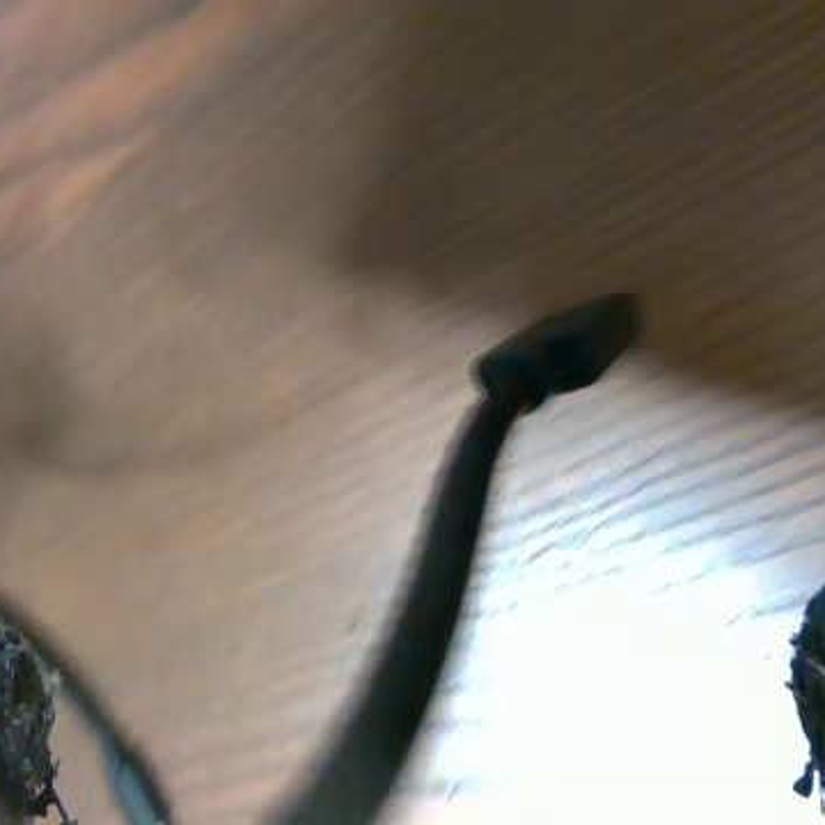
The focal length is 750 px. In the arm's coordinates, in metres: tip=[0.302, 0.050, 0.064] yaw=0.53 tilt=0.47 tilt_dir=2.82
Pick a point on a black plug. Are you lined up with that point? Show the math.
Black plug: at (553, 358)
Where the gripper would land: (510, 537)
Offset right in the image ≈ 0.009 m
Offset up in the image ≈ 0.041 m
Image right, in the arm's axes = (cos(yaw), sin(yaw)) = (cos(0.53), sin(0.53)) = (0.863, 0.506)
Image up, in the arm's axes = (-sin(yaw), cos(yaw)) = (-0.506, 0.863)
Move = offset right · image right + offset up · image up = 0.009 · (0.863, 0.506) + 0.041 · (-0.506, 0.863) = (-0.013, 0.040) m
Target = tip + move = (0.302, 0.050) + (-0.013, 0.040) = (0.289, 0.090) m
Length of the move = √((-0.013)² + 0.040²) = 0.042 m
Lined up (within 0.02 m)? 0.042 ≥ 0.02, so no
